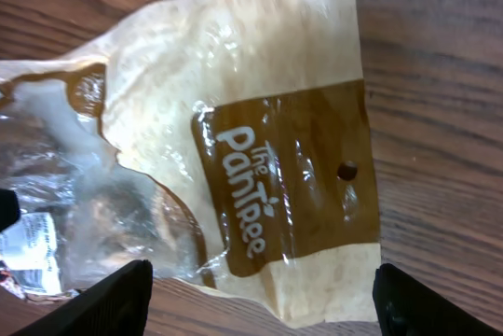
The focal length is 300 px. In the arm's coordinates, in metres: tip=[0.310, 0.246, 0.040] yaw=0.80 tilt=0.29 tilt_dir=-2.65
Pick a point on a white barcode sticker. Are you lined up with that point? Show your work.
White barcode sticker: at (26, 242)
Spot straight below the gripper: (284, 232)
Gap right in the image ≈ -0.135 m
Gap up in the image ≈ -0.025 m
Image right, in the arm's axes = (cos(yaw), sin(yaw)) = (cos(0.80), sin(0.80)) = (0.697, 0.717)
Image up, in the arm's axes = (-sin(yaw), cos(yaw)) = (-0.717, 0.697)
Move = gap right × image right + gap up × image up = -0.135 × (0.697, 0.717) + (-0.025) × (-0.717, 0.697) = (-0.076, -0.114) m
Target = tip + move = (0.310, 0.246) + (-0.076, -0.114) = (0.234, 0.132) m
Length of the move = √((-0.076)² + (-0.114)²) = 0.137 m
Lined up (within 0.02 m)? 0.137 ≥ 0.02, so no
